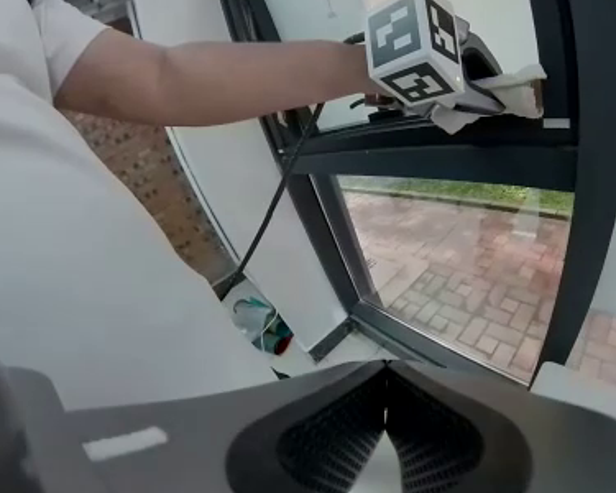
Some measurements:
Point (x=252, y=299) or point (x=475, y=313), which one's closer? Point (x=475, y=313).
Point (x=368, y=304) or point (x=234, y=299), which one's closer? Point (x=368, y=304).
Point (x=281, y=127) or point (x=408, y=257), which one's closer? Point (x=281, y=127).
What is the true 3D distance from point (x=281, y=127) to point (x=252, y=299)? Best guess: 127 centimetres.
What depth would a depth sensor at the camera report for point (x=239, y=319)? 152 centimetres.
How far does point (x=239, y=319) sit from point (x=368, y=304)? Approximately 81 centimetres.
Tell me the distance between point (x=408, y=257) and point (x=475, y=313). Around 60 centimetres, point to point.
